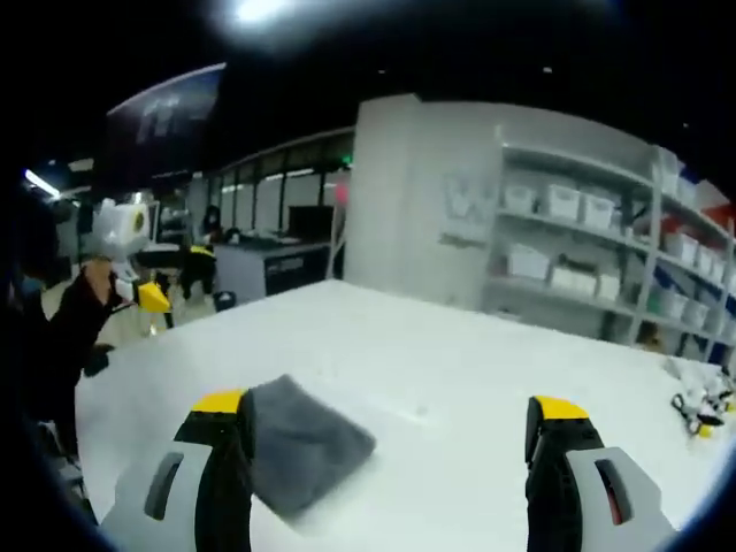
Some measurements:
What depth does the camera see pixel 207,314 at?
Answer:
Approx. 7.3 ft
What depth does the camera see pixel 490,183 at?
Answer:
Approx. 7.1 ft
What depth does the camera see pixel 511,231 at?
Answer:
Approx. 7.1 ft
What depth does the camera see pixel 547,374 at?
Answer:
Approx. 1.6 ft
